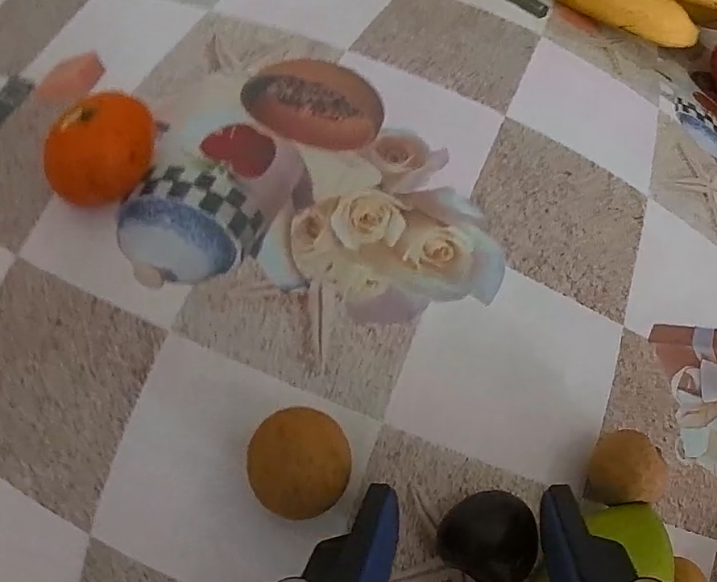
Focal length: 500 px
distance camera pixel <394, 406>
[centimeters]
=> approx. 13 cm
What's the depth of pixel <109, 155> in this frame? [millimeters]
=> approx. 127 mm
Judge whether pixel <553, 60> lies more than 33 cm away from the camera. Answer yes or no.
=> no
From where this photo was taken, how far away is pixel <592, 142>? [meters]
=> approx. 0.18 m
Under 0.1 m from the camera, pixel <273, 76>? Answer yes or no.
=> no
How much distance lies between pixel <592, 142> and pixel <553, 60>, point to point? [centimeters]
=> approx. 5 cm
